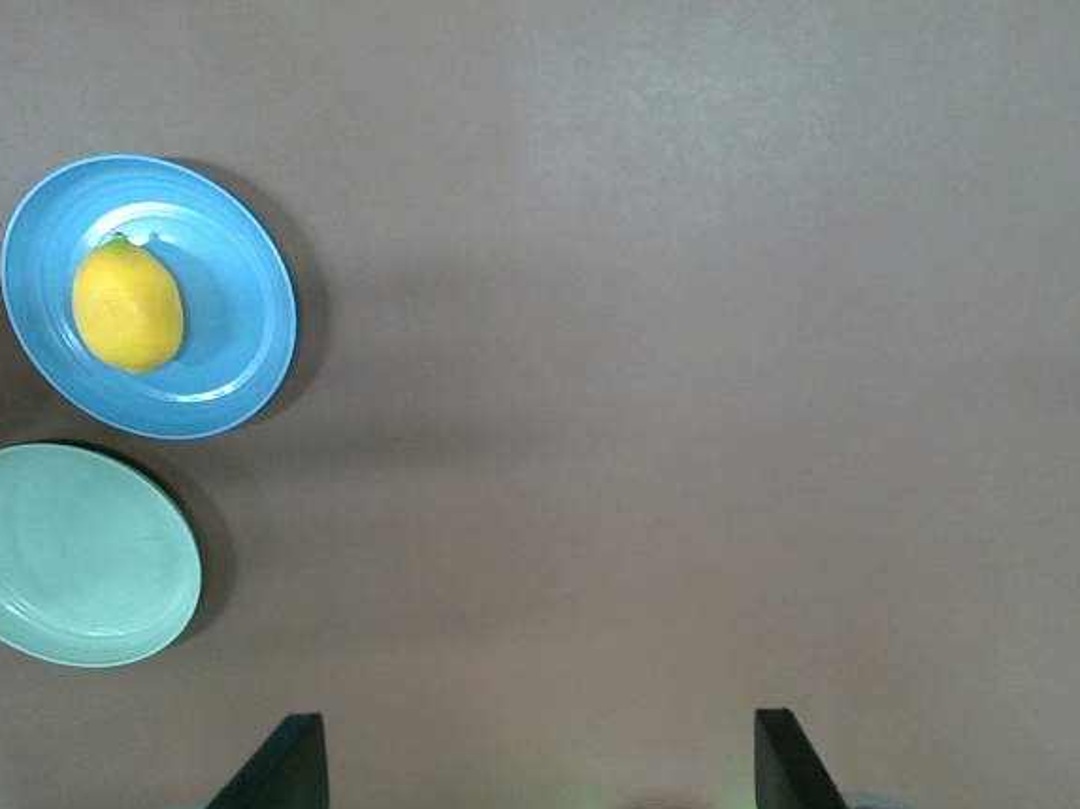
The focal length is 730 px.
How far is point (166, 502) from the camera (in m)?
0.569
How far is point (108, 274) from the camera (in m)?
0.462
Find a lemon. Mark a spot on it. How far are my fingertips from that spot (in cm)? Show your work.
Where the fingertips would meet: pixel (542, 721), depth ~ 16.4 cm
Lemon: pixel (127, 310), depth ~ 46.9 cm
Forward = object depth - fingertip depth = 46.9 - 16.4 = 30.5 cm
Right of the fingertips ~ -29.0 cm
Down from the fingertips ~ -15.4 cm
Distance = sqrt(forward**2 + right**2 + down**2) = sqrt(30.5**2 + (-29.0)**2 + (-15.4)**2) = 44.8 cm
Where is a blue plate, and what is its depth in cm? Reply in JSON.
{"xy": [229, 368], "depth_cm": 53.9}
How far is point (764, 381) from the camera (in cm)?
57.3
